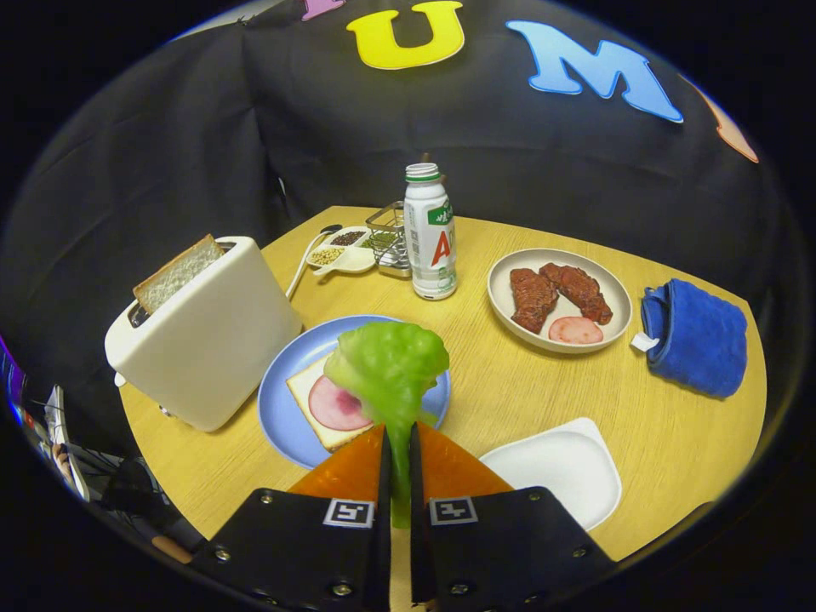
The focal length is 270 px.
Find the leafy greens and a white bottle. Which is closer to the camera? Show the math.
Leafy greens: at (387, 368), depth ≈ 15.2 cm
White bottle: at (430, 230), depth ≈ 30.5 cm
Comparison: 15.2 < 30.5
Closer to the camera: leafy greens
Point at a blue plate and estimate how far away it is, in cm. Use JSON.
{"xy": [293, 365], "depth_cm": 30.4}
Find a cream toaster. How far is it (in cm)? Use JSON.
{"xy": [208, 334], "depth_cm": 22.4}
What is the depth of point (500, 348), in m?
0.300
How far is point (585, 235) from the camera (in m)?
0.511
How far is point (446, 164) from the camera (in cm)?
56.1
